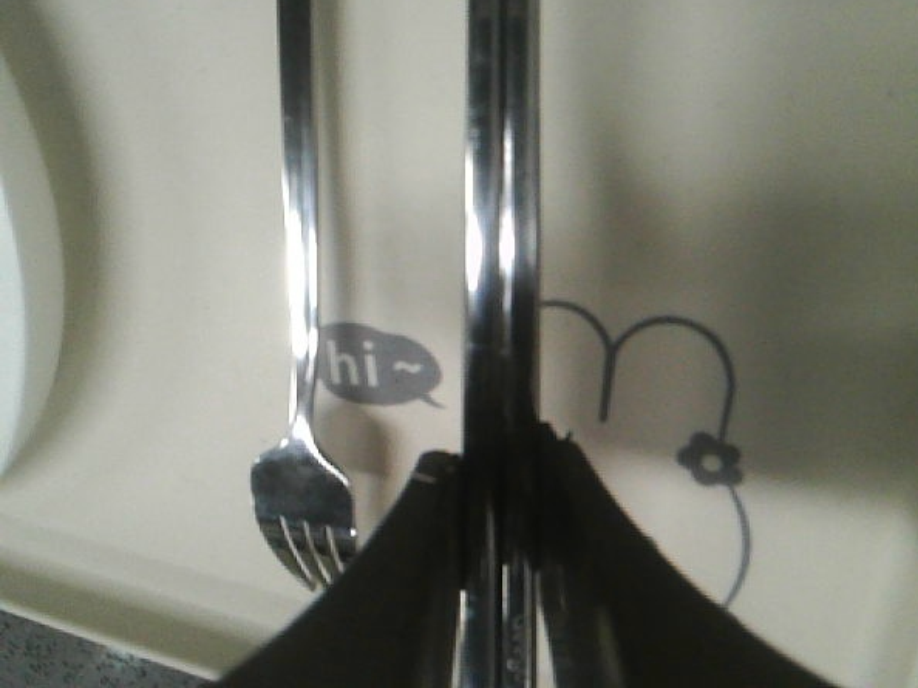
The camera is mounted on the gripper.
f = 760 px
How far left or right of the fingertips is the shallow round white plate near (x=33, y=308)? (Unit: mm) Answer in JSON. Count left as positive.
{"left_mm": 101}
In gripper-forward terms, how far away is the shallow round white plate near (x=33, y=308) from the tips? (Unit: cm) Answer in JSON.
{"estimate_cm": 5.4}
